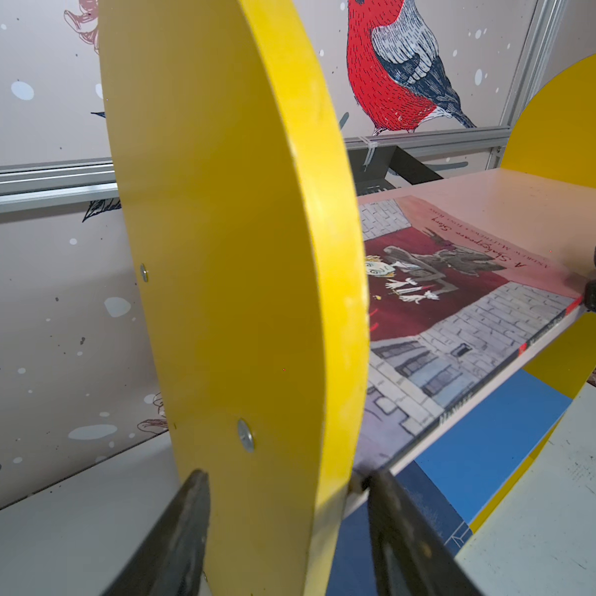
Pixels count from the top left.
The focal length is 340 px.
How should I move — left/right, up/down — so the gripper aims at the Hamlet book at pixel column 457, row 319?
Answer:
right: 8.1 cm; up: 0.6 cm
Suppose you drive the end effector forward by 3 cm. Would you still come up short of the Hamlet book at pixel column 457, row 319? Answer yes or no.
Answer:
yes
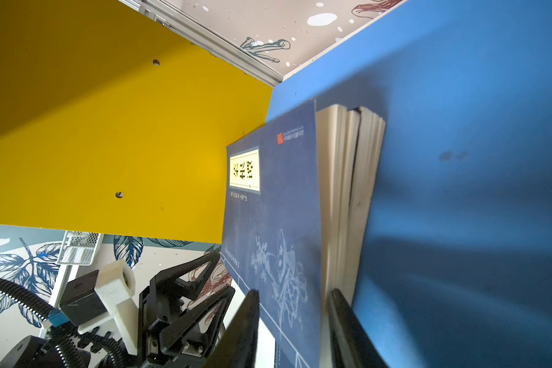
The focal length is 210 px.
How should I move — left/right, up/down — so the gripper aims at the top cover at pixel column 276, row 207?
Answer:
left: 0.9 cm; up: 1.6 cm
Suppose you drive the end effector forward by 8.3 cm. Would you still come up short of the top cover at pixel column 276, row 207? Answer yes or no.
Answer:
no
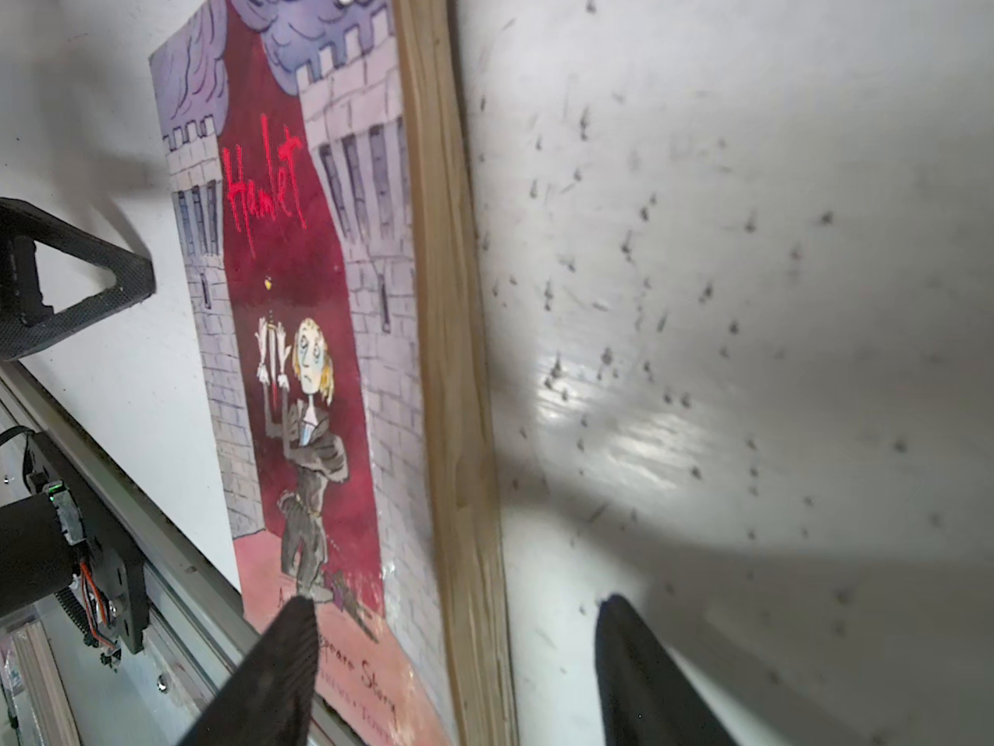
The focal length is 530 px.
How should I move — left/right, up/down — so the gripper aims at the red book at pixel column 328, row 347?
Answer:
left: 3.1 cm; up: 2.2 cm
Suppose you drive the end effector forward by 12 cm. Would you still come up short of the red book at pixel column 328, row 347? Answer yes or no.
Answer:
no
